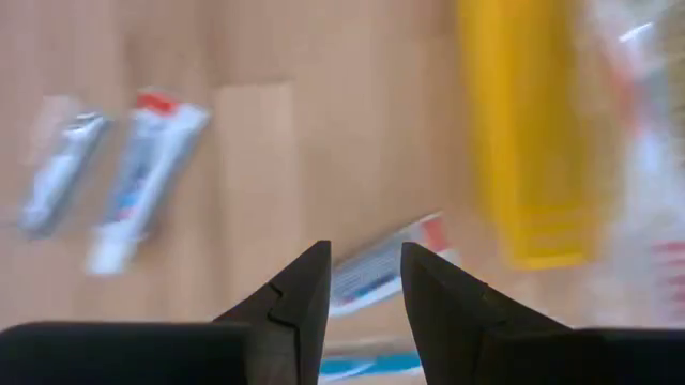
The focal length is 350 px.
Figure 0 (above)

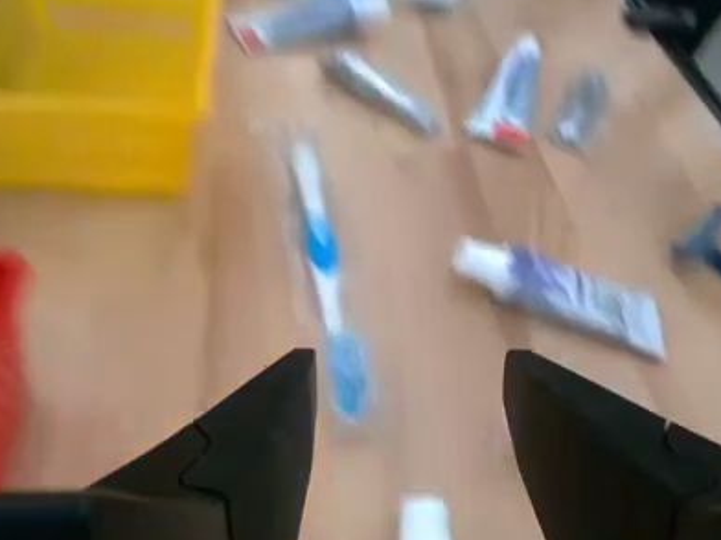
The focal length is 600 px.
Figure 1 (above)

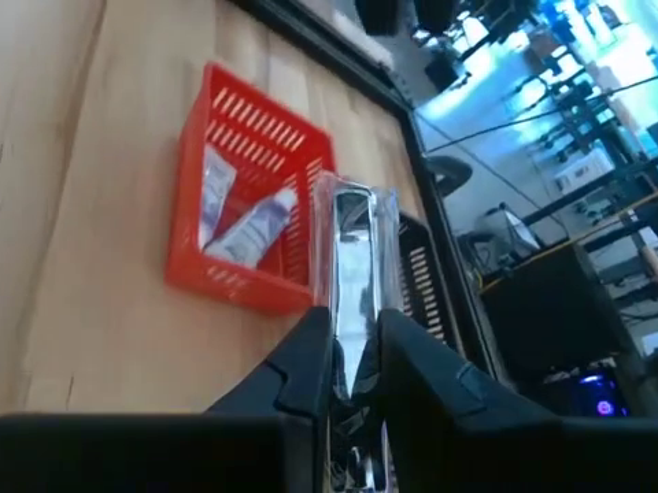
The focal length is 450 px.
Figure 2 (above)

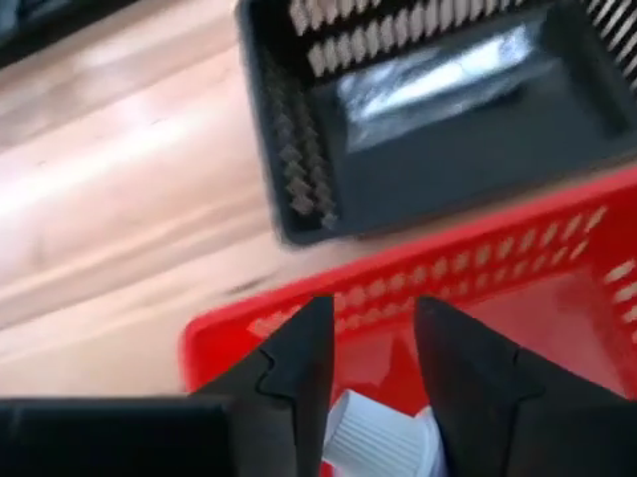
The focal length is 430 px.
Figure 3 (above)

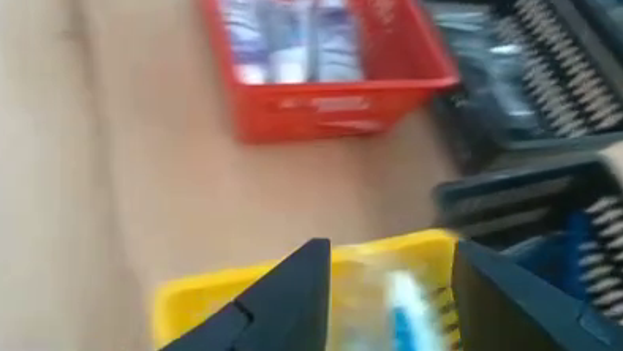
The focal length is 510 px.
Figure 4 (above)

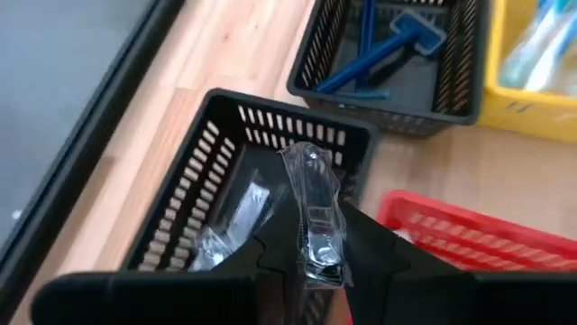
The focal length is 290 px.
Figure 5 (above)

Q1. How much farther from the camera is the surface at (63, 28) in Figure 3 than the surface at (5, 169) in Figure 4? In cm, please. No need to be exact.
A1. 5 cm

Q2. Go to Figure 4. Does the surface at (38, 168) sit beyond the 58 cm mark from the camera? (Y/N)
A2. N

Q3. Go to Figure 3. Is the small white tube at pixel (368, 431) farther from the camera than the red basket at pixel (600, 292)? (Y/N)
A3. N

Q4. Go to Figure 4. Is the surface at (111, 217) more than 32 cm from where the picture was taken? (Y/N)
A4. N

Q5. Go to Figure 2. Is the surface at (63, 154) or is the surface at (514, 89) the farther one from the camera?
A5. the surface at (514, 89)

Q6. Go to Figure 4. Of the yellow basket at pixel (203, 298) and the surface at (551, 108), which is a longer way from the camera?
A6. the surface at (551, 108)

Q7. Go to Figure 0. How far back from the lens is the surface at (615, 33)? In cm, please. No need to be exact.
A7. ~16 cm

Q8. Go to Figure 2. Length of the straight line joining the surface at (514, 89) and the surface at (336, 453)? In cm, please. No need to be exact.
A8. ~500 cm

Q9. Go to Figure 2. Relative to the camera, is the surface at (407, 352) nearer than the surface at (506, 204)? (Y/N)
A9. Y

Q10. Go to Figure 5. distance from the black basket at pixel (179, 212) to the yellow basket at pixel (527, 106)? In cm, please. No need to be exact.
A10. ~22 cm

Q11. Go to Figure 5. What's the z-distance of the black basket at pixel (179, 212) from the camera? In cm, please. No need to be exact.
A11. ~19 cm

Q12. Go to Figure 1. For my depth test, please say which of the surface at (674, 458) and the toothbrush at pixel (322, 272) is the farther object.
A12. the toothbrush at pixel (322, 272)

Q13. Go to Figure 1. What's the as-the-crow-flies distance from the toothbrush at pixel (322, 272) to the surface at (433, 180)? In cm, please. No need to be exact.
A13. ~9 cm

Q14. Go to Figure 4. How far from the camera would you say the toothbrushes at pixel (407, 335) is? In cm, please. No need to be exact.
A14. ~17 cm

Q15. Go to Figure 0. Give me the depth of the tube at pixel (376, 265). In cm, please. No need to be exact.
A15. ~20 cm

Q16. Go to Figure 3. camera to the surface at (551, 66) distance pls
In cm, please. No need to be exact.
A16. ~19 cm

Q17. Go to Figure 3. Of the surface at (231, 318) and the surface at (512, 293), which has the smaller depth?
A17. the surface at (231, 318)

